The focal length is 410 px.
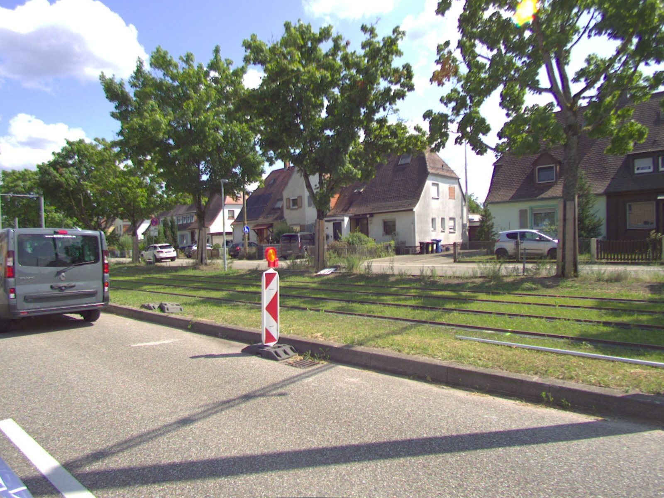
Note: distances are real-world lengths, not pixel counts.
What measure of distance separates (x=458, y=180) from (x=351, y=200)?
9.31 metres

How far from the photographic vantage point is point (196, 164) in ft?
91.0

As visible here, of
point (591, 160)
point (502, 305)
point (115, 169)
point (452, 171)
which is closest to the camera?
point (502, 305)

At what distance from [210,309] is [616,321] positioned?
8165 millimetres

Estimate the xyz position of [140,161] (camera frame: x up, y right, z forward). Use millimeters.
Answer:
(5772, -12971, 27374)

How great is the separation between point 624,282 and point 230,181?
19.7m

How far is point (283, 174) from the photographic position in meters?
46.7

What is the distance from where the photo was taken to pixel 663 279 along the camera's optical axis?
1118 centimetres

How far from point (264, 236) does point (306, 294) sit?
31.2 meters

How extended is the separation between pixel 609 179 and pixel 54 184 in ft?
140

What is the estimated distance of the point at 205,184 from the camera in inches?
953

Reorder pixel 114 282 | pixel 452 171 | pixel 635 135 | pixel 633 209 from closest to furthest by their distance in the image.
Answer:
pixel 114 282 < pixel 635 135 < pixel 633 209 < pixel 452 171

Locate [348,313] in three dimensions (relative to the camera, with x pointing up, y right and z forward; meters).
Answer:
(-1.36, 0.35, 9.02)

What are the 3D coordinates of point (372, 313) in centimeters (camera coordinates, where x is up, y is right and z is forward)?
(-132, 85, 867)

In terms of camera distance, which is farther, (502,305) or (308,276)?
(308,276)

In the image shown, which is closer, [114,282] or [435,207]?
[114,282]

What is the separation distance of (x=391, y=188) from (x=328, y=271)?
17758 mm

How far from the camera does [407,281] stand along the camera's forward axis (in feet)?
47.5

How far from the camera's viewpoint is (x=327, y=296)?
11901 mm

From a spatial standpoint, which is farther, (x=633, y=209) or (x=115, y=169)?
(x=115, y=169)

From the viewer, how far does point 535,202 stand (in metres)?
25.8

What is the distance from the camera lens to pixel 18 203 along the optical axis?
171 feet

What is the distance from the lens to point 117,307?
305 inches
